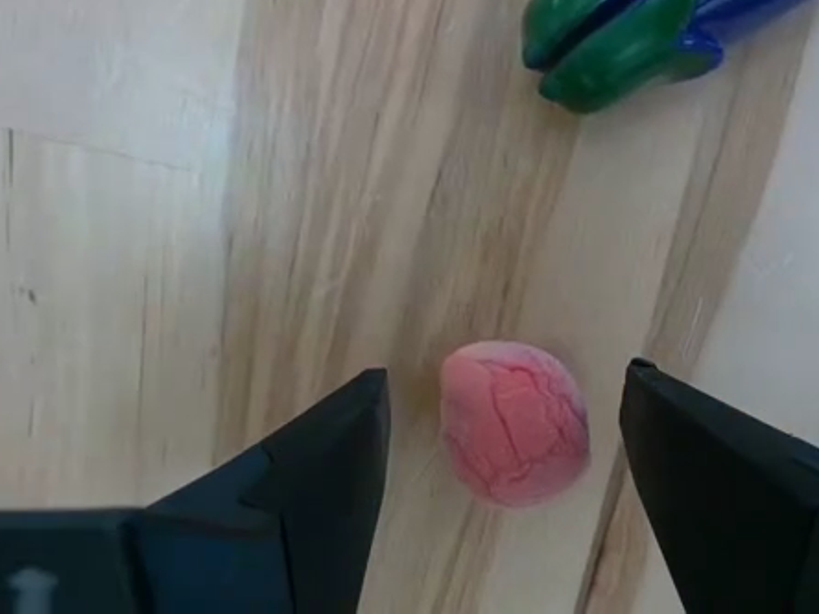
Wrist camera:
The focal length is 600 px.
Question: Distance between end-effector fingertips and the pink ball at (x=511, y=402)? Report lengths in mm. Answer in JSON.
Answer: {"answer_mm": 4}

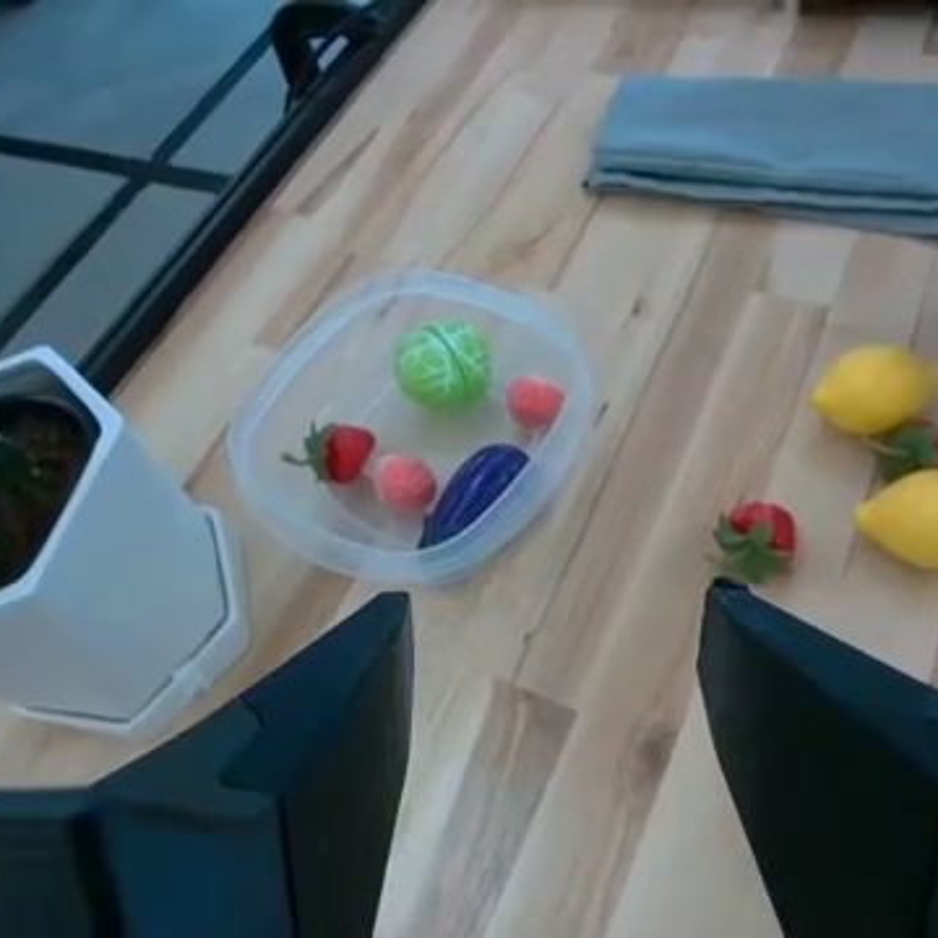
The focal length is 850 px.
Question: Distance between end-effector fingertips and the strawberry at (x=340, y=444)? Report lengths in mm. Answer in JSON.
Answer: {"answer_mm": 343}

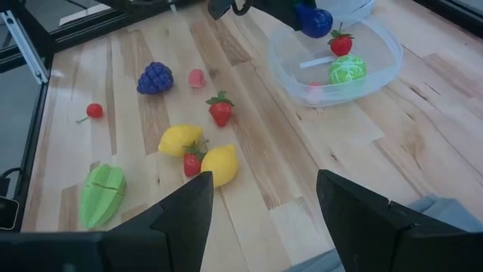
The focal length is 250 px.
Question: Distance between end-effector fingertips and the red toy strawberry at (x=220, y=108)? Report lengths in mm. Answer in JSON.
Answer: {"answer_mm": 253}

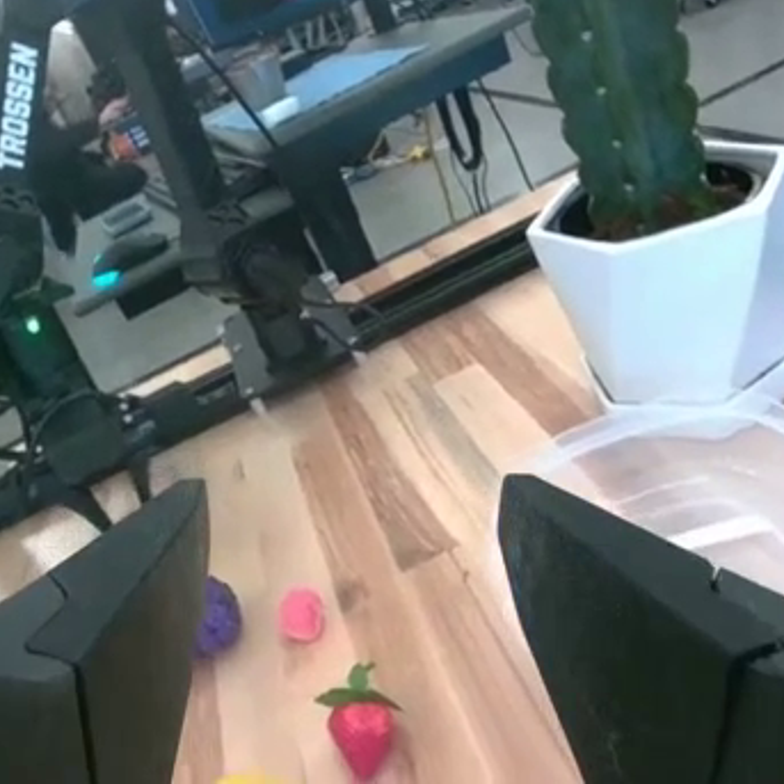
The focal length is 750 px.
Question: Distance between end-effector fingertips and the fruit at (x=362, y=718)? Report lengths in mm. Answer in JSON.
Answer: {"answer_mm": 292}

